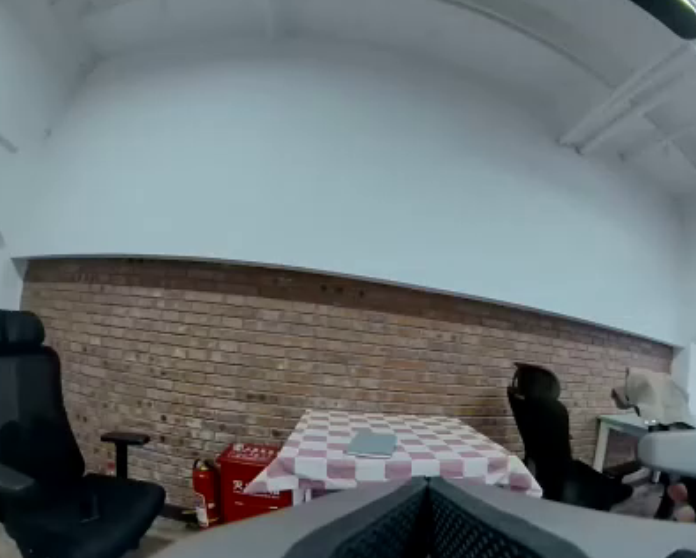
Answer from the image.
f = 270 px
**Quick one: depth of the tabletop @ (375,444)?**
In camera coordinates, the tabletop @ (375,444) has a depth of 0.79 metres.

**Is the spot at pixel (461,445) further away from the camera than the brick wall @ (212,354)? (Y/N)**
N

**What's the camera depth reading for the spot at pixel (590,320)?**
The picture puts the spot at pixel (590,320) at a depth of 1.27 metres.

